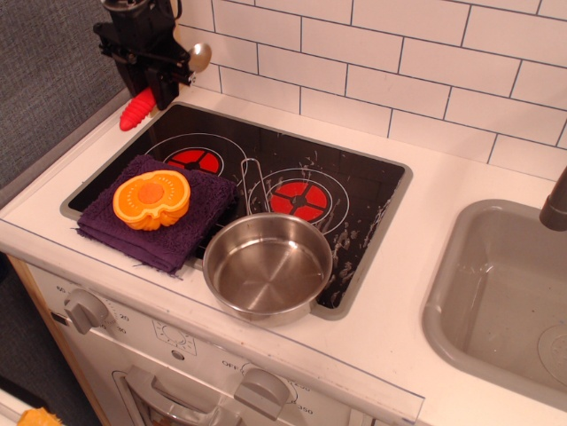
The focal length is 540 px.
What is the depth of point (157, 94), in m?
0.49
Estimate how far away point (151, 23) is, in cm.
45.1
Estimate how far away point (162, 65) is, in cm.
46.7
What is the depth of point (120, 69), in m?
0.49
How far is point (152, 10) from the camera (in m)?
0.45
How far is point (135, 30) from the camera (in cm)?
44.1
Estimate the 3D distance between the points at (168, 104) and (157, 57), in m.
0.06
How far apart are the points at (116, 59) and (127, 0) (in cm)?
7.0
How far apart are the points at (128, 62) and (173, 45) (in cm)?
5.1
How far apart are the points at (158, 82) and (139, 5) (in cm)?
7.0
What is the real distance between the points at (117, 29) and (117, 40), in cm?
1.8
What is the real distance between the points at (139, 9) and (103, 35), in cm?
6.9
